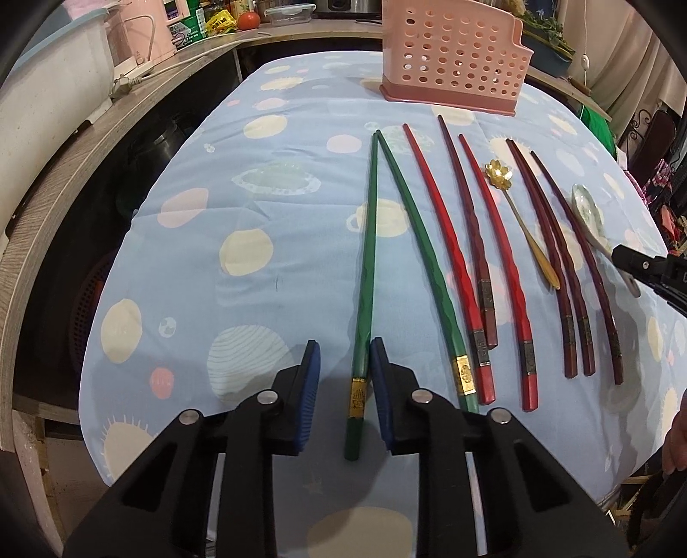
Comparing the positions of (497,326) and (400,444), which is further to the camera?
(497,326)

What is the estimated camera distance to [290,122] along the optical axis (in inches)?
9.01

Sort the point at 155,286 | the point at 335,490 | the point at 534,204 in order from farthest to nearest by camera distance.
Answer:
the point at 534,204 → the point at 155,286 → the point at 335,490

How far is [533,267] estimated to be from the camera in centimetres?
14.6

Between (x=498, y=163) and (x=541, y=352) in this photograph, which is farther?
(x=498, y=163)

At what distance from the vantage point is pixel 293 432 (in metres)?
0.06

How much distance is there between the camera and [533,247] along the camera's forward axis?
15.3 centimetres

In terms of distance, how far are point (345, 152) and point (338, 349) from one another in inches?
6.20

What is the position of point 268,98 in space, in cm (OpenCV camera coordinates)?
(-9.5, -22.7, 26.7)

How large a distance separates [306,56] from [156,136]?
1.092ft

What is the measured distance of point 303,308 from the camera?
0.456ft

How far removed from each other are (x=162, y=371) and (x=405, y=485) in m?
0.15

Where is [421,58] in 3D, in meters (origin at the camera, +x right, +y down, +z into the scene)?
(0.082, -0.236, 0.200)

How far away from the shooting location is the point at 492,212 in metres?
0.17

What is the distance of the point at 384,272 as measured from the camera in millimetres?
148

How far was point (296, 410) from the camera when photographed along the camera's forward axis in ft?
0.23

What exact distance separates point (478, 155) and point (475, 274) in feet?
0.43

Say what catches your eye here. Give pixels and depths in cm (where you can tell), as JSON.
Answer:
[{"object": "wooden counter", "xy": [64, 180]}, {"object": "green chopstick", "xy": [365, 266], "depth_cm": 14.9}, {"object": "pink perforated holder", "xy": [455, 55]}, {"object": "gold flower spoon", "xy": [521, 218], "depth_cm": 16.7}]
